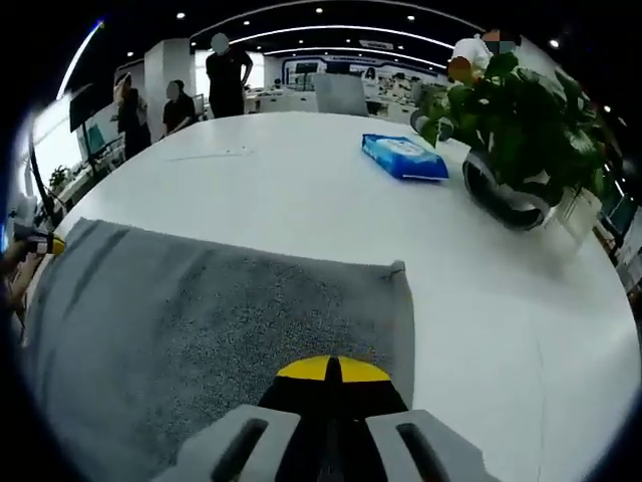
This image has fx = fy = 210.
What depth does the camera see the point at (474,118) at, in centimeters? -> Approximately 21.3 centimeters.
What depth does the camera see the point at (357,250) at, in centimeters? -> Approximately 19.0 centimeters.
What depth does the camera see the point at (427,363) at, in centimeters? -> Approximately 11.9 centimeters.
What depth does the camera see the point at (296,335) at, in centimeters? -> Approximately 12.6 centimeters.
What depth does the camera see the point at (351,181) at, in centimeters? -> Approximately 28.9 centimeters.
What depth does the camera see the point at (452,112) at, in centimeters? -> Approximately 26.3 centimeters.
